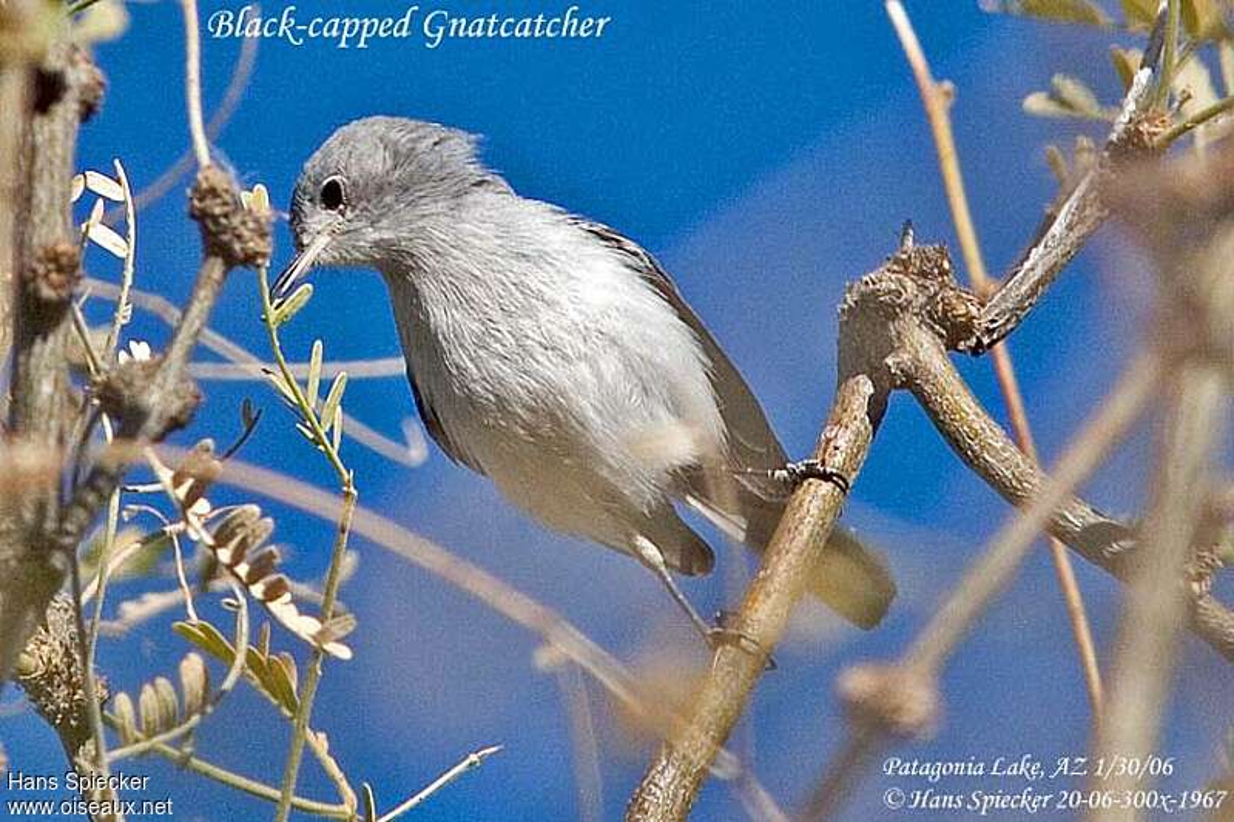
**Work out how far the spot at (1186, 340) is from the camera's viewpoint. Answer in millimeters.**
Looks like 121 millimeters.

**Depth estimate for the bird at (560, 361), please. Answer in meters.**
Looks like 0.264 meters.

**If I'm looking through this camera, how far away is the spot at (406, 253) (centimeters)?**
Approximately 28.2 centimeters.

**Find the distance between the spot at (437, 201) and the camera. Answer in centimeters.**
It's 29.1 centimeters away.

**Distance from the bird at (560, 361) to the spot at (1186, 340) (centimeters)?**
~14.8 centimeters

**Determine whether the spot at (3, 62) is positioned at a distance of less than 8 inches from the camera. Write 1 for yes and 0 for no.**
1

